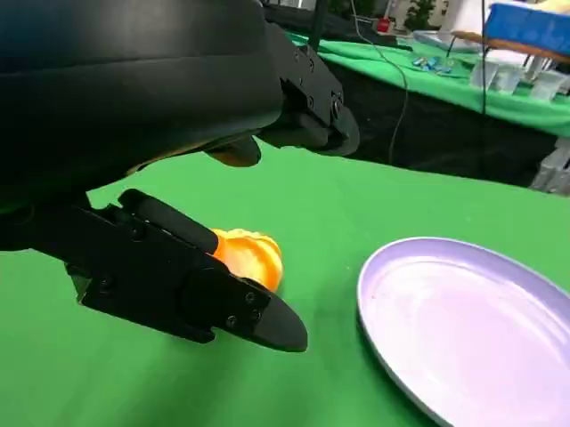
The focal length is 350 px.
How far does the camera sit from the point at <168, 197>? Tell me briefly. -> The range from the camera to the point at <168, 197> is 37.1 centimeters.
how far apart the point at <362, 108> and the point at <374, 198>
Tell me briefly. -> The estimated distance from the point at <374, 198> to the point at <362, 108> is 41.6 centimeters.
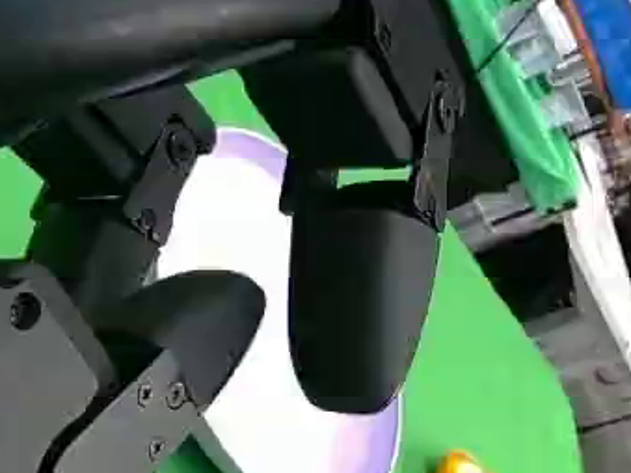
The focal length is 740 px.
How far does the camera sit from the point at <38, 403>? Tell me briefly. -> The range from the camera to the point at <38, 403> is 8.9 centimeters.
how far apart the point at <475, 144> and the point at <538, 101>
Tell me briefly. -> The estimated distance from the point at <538, 101> to the point at <475, 144> is 11.0 centimeters.
